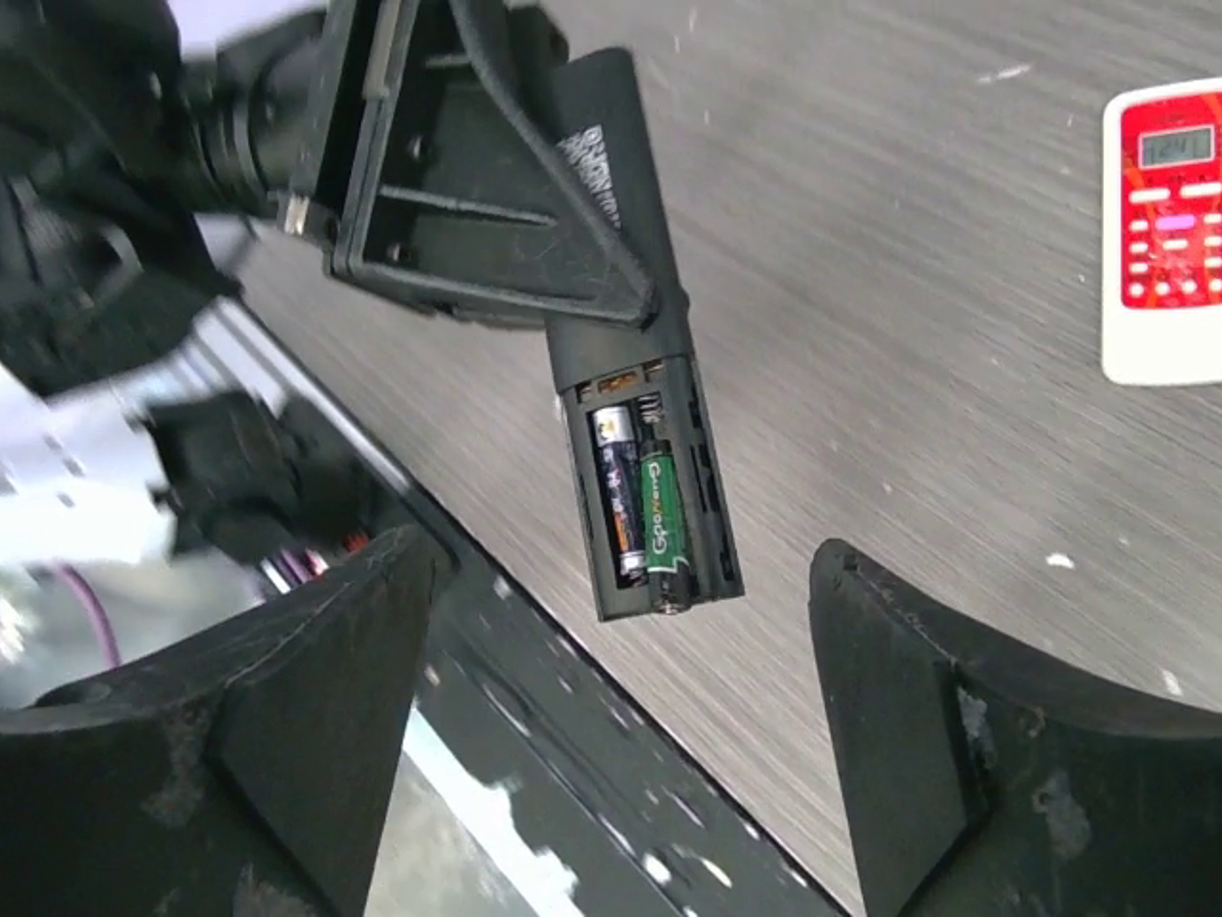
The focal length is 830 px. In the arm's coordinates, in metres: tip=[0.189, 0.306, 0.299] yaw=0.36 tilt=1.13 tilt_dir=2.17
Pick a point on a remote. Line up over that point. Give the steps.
Remote: pixel (617, 230)
Spot straight below the gripper: (728, 572)
Error right in the image ≈ -0.020 m
Error up in the image ≈ 0.083 m
Image right, in the arm's axes = (cos(yaw), sin(yaw)) = (cos(0.36), sin(0.36)) = (0.936, 0.352)
Image up, in the arm's axes = (-sin(yaw), cos(yaw)) = (-0.352, 0.936)
Move = error right × image right + error up × image up = -0.020 × (0.936, 0.352) + 0.083 × (-0.352, 0.936) = (-0.048, 0.071) m
Target = tip + move = (0.189, 0.306) + (-0.048, 0.071) = (0.141, 0.377) m
Distance to move = √((-0.048)² + 0.071²) = 0.086 m
Lined up before moving (within 0.02 m)? 0.086 ≥ 0.02, so no
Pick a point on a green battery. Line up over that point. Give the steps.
Green battery: pixel (661, 505)
Spot straight below the gripper: (728, 572)
Error right in the image ≈ -0.015 m
Error up in the image ≈ 0.016 m
Image right, in the arm's axes = (cos(yaw), sin(yaw)) = (cos(0.36), sin(0.36)) = (0.936, 0.352)
Image up, in the arm's axes = (-sin(yaw), cos(yaw)) = (-0.352, 0.936)
Move = error right × image right + error up × image up = -0.015 × (0.936, 0.352) + 0.016 × (-0.352, 0.936) = (-0.020, 0.010) m
Target = tip + move = (0.189, 0.306) + (-0.020, 0.010) = (0.169, 0.316) m
Distance to move = √((-0.020)² + 0.010²) = 0.022 m
Lined up before moving (within 0.02 m)? 0.022 ≥ 0.02, so no
